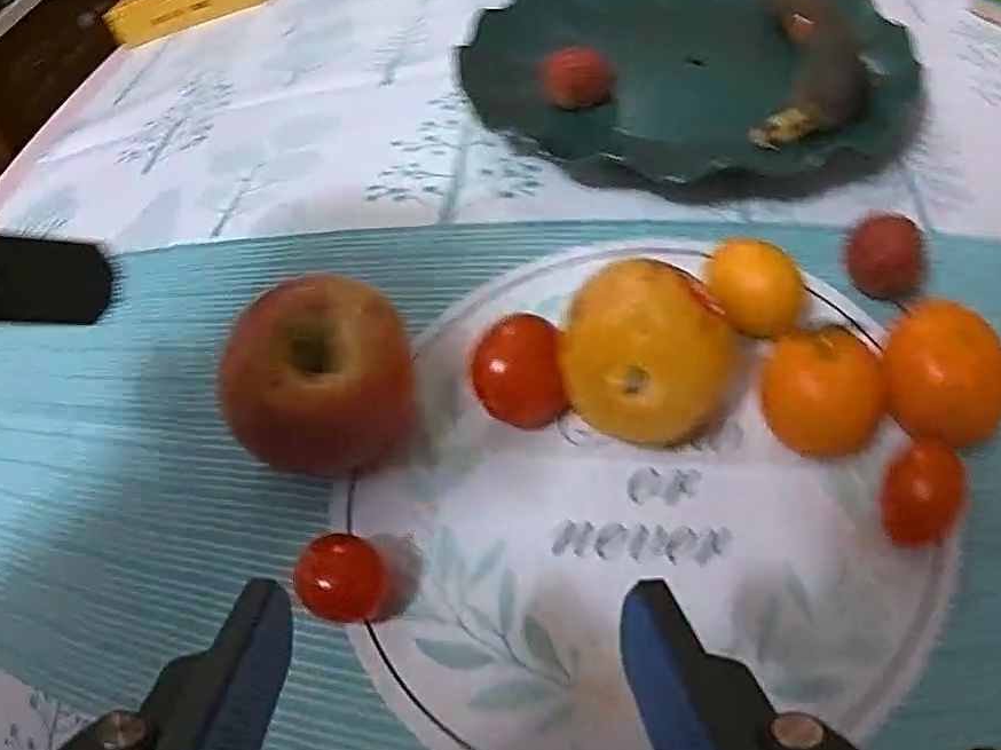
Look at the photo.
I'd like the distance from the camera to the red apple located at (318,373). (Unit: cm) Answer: 20.5 cm
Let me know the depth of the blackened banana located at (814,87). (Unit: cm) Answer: 25.9 cm
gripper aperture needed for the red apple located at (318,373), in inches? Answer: 2.4 in
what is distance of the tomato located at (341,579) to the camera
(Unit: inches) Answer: 7.7 in
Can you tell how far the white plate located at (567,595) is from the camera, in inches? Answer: 7.8 in
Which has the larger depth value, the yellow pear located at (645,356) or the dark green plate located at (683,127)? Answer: The dark green plate
